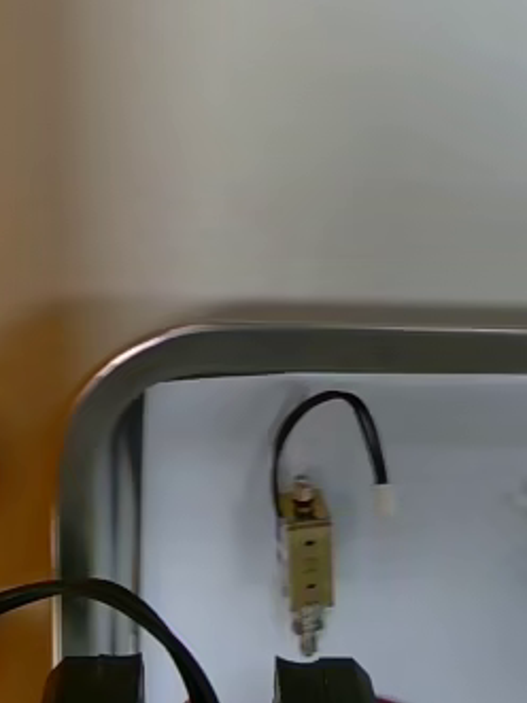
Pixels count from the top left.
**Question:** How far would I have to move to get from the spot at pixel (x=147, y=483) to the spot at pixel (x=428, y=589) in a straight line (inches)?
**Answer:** 3.8 inches.

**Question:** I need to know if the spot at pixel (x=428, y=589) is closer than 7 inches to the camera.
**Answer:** No.

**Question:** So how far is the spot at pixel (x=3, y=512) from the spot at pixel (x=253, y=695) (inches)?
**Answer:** 4.0 inches.

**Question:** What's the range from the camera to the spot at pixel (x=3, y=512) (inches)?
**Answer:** 9.2 inches.

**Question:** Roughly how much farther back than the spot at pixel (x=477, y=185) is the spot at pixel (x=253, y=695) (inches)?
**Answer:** 2.0 inches.

